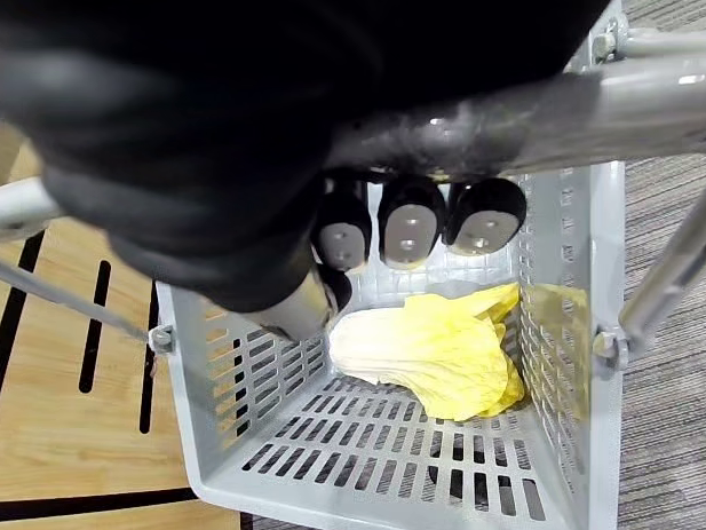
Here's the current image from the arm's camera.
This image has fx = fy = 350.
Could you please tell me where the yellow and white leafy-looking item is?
Inside the grey basket
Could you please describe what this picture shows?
A black robotic hand with grey fingertips is over a grey plastic basket that holds a yellow and white leafy item resembling a cabbage.
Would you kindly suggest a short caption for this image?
Robotic hand above a basket with a cabbage-like item
Tell me how far into the scene point <498, 189> sits, measured from the camera. In centimetres, please. Reply in plain English.
The camera sees point <498, 189> at a depth of 8.1 cm.
Find the depth of point <387, 427>. In centimetres, please. Reply in plain English.
From where the picture was taken, point <387, 427> is about 30.0 cm away.
Quick one: depth of the grey plastic basket at <274, 390> in centimetres? Reply in plain English.
The picture puts the grey plastic basket at <274, 390> at a depth of 32.2 cm.
Of point <87, 453> and point <629, 306>, which has the smaller depth? Reply in plain English.
In the comparison between point <87, 453> and point <629, 306>, the closer to the camera is point <629, 306>.
